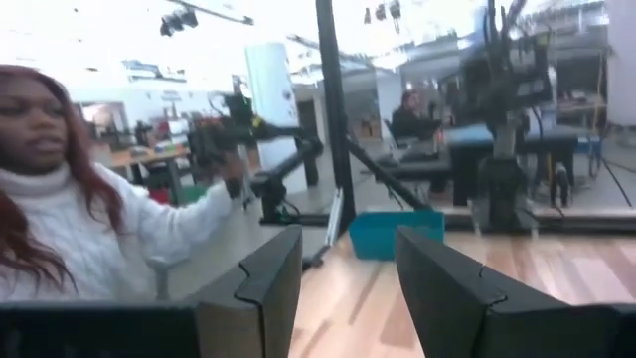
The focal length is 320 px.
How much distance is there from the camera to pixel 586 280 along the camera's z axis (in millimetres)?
484

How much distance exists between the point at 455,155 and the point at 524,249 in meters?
0.600

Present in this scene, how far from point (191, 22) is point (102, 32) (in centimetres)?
100.0

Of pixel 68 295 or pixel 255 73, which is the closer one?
pixel 68 295

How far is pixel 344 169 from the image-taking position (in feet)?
2.660

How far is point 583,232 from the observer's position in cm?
63.9

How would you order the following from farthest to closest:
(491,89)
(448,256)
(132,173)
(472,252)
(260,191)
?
(132,173), (260,191), (472,252), (491,89), (448,256)

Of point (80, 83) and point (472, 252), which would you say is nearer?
point (472, 252)

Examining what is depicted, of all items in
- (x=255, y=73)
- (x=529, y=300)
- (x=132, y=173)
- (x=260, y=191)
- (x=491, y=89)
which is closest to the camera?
(x=529, y=300)

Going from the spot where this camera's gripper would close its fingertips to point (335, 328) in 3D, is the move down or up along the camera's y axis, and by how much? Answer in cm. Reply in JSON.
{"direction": "down", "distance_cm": 19.0}

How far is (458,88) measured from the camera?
562 millimetres

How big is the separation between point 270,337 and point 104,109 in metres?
4.616

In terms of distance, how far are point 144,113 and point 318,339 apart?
437.2 centimetres

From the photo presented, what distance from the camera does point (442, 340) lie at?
7.5 centimetres

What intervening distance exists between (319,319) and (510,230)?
461mm

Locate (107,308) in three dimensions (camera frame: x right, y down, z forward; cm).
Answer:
(-2.3, 1.4, 3.5)

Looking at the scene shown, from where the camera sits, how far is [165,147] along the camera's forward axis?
3.311 meters

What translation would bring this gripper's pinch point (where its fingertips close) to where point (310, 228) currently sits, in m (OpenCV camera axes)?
(-0.034, 0.112, 0.779)

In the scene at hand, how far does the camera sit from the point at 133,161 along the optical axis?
281.9 cm

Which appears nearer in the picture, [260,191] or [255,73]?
[260,191]

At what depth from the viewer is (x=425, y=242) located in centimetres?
9.0

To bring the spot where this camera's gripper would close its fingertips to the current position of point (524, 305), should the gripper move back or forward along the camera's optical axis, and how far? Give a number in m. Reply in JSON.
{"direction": "back", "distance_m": 0.052}

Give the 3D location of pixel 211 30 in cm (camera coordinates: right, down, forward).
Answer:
(-135.9, -189.0, 403.0)

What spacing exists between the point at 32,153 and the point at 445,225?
0.820 metres

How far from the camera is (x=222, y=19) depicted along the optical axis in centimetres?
400.7

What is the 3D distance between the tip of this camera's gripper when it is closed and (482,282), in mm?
49

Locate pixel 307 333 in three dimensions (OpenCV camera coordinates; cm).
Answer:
(-1.6, 21.4, 45.0)
